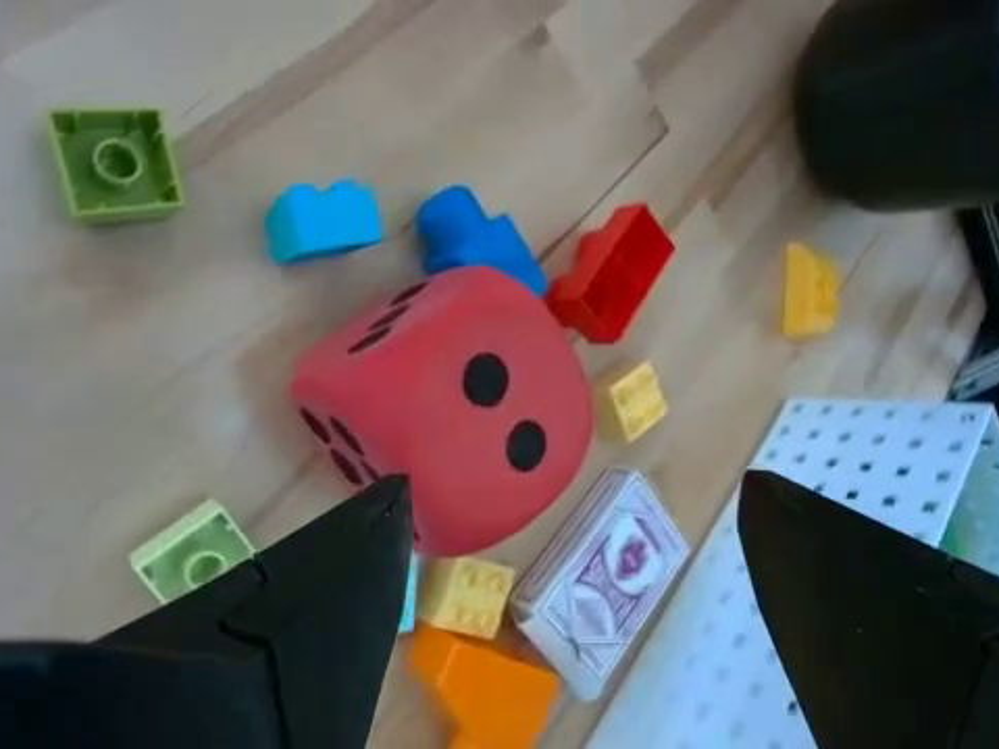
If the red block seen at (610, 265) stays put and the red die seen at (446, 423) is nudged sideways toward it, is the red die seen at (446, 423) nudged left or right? right
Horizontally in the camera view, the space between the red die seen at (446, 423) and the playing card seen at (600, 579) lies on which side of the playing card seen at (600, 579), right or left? left
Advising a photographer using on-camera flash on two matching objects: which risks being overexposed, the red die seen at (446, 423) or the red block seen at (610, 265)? the red die
